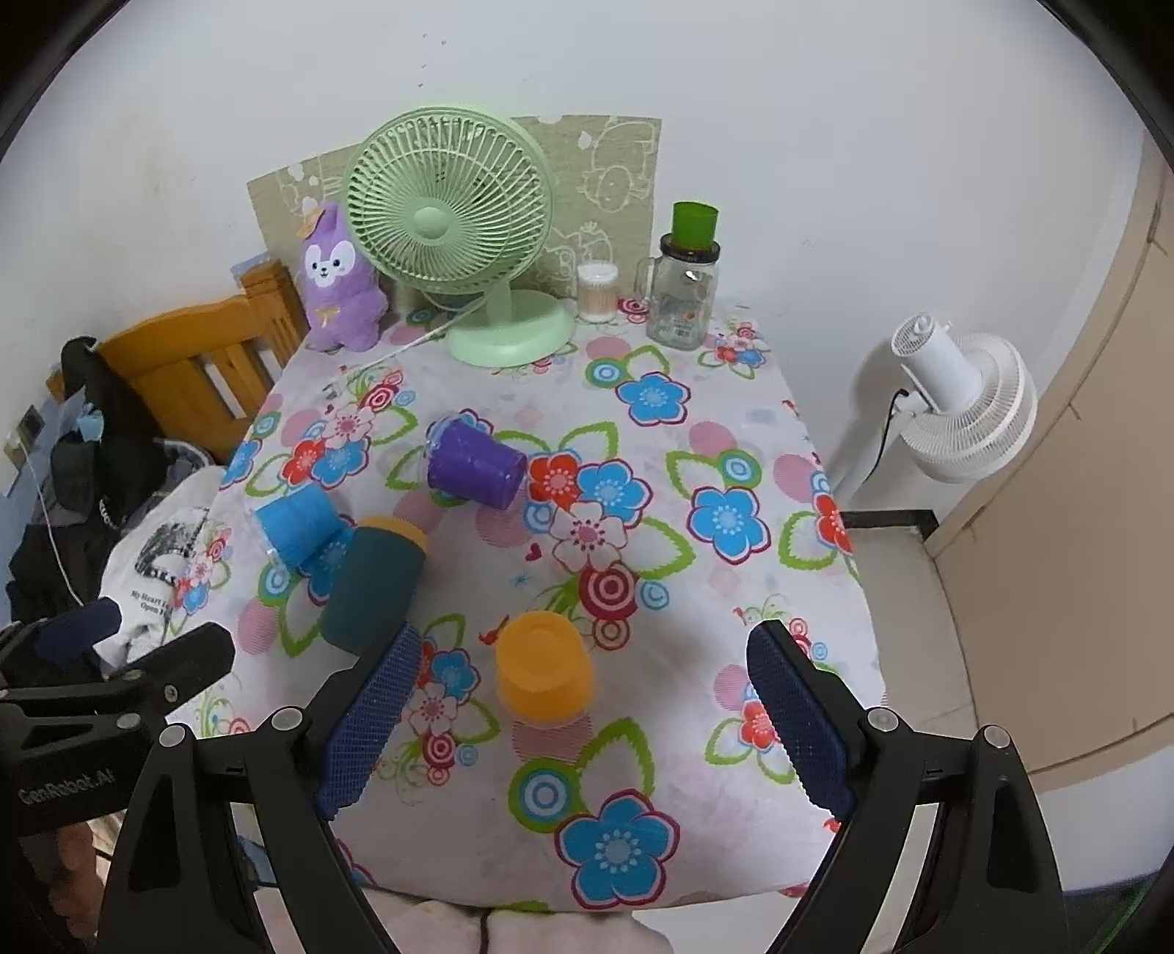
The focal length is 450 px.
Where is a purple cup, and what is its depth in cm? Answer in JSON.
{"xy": [470, 465], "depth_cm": 37.9}
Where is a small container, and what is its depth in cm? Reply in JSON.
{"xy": [596, 276], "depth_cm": 54.6}
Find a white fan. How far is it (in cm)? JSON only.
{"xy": [968, 419], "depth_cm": 51.4}
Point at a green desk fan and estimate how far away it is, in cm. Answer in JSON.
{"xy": [450, 197], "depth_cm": 32.1}
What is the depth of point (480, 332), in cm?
55.3
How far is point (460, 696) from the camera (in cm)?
31.7
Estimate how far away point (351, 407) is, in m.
0.506
